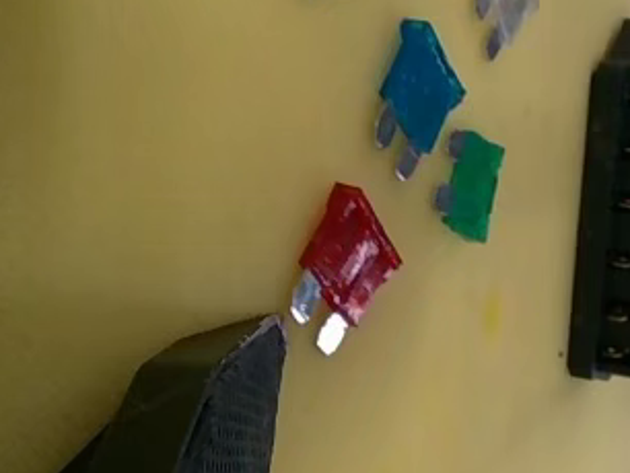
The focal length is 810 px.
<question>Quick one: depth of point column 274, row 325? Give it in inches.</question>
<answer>3.9</answer>
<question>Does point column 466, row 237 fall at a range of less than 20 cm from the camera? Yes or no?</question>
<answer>yes</answer>
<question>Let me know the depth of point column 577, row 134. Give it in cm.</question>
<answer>21.4</answer>
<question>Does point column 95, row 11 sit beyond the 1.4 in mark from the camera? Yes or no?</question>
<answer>yes</answer>
